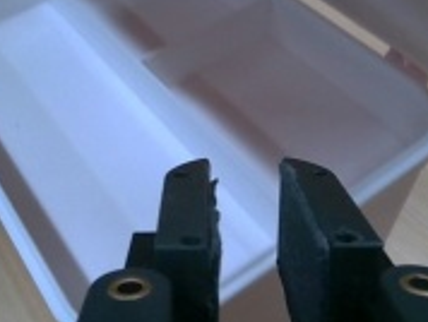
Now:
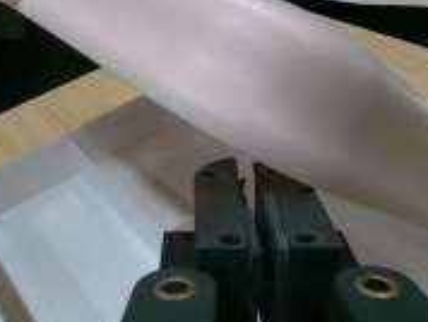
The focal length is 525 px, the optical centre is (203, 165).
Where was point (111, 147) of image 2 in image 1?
out of view
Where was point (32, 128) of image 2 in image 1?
out of view
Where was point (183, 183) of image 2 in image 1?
[160, 20]
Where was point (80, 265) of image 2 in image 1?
[49, 93]
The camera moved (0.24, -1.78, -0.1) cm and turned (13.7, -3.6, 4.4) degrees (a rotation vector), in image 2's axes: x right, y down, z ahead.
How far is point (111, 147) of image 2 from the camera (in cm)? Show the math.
In image 1: out of view, so can't triangulate
Estimated depth ≈ 31.6 cm
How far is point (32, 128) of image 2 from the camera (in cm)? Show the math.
In image 1: out of view, so can't triangulate
Estimated depth ≈ 56.3 cm
